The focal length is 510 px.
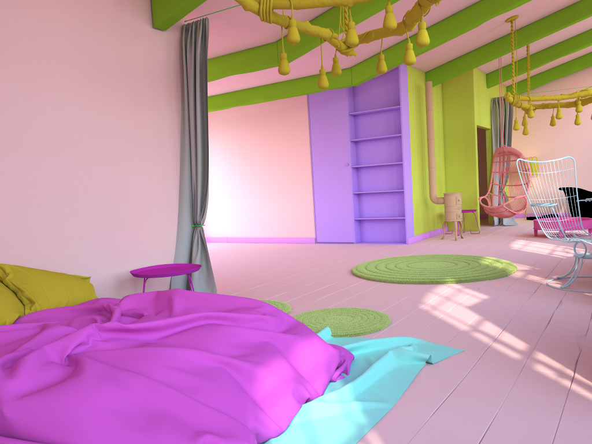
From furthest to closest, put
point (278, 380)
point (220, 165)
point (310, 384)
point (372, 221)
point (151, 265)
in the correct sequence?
point (220, 165), point (372, 221), point (151, 265), point (310, 384), point (278, 380)

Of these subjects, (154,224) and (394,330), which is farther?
(154,224)

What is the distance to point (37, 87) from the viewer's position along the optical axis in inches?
154

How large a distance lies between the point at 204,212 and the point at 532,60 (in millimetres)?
8355

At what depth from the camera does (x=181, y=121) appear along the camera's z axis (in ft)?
16.8

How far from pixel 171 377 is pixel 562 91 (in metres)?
12.6

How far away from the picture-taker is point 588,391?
2.50 meters

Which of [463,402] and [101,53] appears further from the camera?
[101,53]

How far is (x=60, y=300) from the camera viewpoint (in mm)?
3434

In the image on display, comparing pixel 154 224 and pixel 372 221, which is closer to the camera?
pixel 154 224

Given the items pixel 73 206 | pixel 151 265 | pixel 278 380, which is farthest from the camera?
pixel 151 265

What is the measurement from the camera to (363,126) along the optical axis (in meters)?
9.27

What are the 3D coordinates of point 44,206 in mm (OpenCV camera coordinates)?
(-1935, -168, 3950)

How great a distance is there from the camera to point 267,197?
10310mm

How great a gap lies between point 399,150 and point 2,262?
6737 millimetres

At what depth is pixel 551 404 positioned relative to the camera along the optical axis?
2.38m

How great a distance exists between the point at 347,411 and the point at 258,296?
283 cm

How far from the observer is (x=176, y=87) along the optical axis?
5086 millimetres

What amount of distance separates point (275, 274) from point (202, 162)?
1980 mm

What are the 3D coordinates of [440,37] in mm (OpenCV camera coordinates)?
(2068, -2733, 7349)

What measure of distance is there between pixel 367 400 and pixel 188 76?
3691mm

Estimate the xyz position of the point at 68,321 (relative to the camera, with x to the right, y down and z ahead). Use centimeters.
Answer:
(-127, 52, 286)

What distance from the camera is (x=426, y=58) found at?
8769 millimetres
